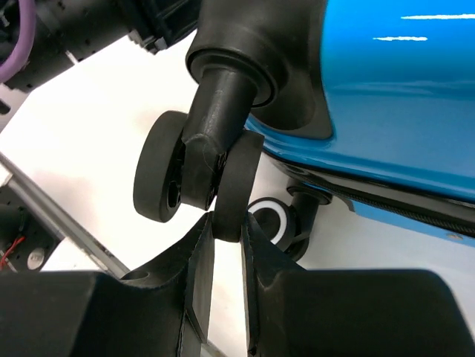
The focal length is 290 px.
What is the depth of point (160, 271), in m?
0.076
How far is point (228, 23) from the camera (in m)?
0.113
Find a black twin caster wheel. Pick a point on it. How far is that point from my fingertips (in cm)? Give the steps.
Where the fingertips would meet: pixel (228, 218), depth: about 14.9 cm
Black twin caster wheel: pixel (239, 175), depth: about 12.5 cm
Ahead = object depth - fingertip depth = 12.5 - 14.9 = -2.4 cm
Right of the fingertips: about 0.5 cm
Down from the fingertips: about -2.1 cm
Distance = sqrt(ahead^2 + right^2 + down^2) = sqrt((-2.4)^2 + 0.5^2 + (-2.1)^2) = 3.2 cm
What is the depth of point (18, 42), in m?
0.206
